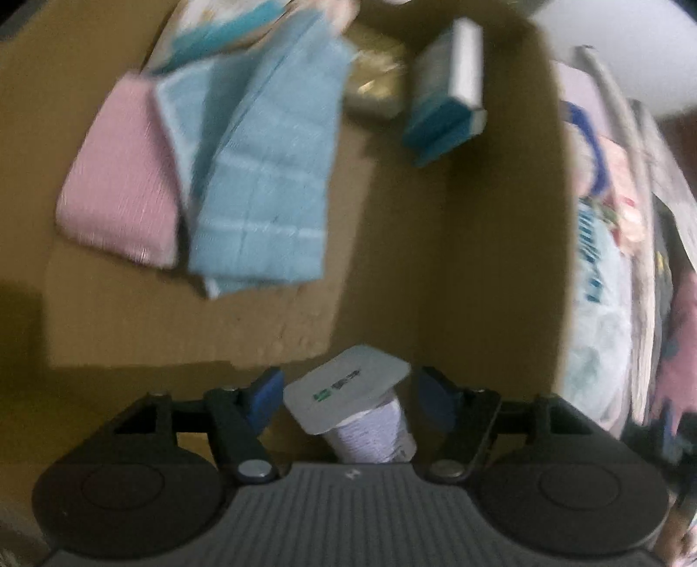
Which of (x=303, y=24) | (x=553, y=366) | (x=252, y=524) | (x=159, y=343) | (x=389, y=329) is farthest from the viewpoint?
(x=389, y=329)

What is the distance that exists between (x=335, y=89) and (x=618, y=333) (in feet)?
0.839

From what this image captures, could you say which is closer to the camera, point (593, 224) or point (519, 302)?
point (519, 302)

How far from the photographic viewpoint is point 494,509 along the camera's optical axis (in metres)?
0.048

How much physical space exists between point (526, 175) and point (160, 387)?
0.916ft

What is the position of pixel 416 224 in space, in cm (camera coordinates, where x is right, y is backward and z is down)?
(4.8, -23.9, -5.7)

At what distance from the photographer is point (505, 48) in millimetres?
209

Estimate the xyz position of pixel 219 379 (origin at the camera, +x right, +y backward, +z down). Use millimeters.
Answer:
(-86, -196, 52)

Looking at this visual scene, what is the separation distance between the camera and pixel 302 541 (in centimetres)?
4.3

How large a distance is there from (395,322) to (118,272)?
0.195m

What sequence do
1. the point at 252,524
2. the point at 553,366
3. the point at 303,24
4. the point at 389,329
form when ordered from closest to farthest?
the point at 252,524 < the point at 303,24 < the point at 553,366 < the point at 389,329

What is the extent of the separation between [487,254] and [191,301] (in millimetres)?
194

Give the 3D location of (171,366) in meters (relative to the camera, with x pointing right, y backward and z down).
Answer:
(-0.116, -0.185, 0.043)

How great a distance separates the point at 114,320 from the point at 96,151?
107 mm

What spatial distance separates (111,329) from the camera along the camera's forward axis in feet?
0.558

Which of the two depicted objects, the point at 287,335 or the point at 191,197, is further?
the point at 287,335

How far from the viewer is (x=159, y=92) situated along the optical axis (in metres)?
0.122

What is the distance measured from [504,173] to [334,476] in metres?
0.221

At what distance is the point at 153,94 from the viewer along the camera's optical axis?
127 mm

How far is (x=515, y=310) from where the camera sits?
0.172m

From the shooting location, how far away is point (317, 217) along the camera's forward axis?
178mm

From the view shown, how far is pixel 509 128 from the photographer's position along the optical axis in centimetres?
20.5

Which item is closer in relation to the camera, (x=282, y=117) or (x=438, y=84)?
(x=282, y=117)
